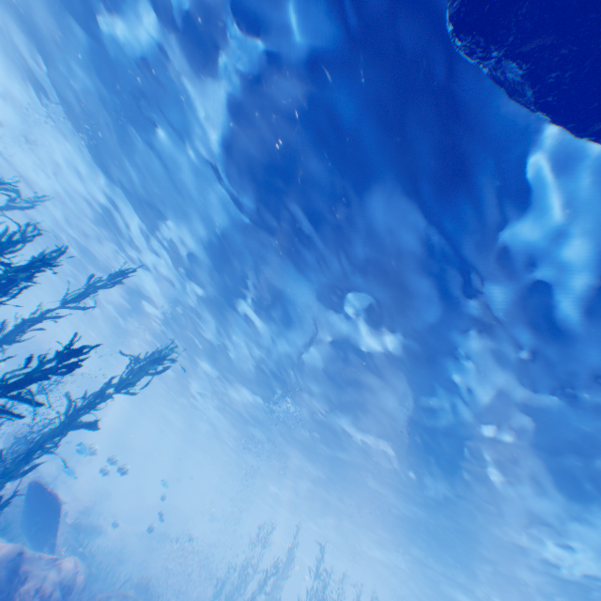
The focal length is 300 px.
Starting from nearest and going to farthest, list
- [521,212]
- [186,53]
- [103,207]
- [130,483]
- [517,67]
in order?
[517,67] → [521,212] → [186,53] → [103,207] → [130,483]

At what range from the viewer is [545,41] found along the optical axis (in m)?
4.59

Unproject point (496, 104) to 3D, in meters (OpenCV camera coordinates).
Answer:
(4.10, -4.10, 6.29)

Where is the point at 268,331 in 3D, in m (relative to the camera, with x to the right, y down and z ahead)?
(-1.74, 1.64, 16.14)

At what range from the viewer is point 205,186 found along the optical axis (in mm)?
12133

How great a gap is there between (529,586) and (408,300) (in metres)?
21.3

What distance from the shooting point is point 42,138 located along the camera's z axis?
16.4 m

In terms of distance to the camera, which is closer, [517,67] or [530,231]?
[517,67]

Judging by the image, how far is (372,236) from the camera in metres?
9.59

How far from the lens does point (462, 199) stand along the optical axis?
7.66 m

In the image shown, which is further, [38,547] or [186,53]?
[38,547]

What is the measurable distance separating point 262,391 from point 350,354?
388 inches

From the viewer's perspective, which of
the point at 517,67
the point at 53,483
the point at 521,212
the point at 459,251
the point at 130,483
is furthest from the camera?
the point at 130,483

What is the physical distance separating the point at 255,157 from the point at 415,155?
5.18 metres

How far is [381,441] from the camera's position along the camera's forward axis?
16.9 m

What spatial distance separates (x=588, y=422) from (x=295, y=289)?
428 inches

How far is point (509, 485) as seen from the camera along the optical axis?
13367mm

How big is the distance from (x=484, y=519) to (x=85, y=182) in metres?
28.6

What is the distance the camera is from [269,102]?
8742 mm

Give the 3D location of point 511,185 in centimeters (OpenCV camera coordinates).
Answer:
(489, -267, 696)

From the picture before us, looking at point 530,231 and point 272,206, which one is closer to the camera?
point 530,231

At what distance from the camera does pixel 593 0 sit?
4.14m

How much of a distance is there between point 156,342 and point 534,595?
31918 millimetres
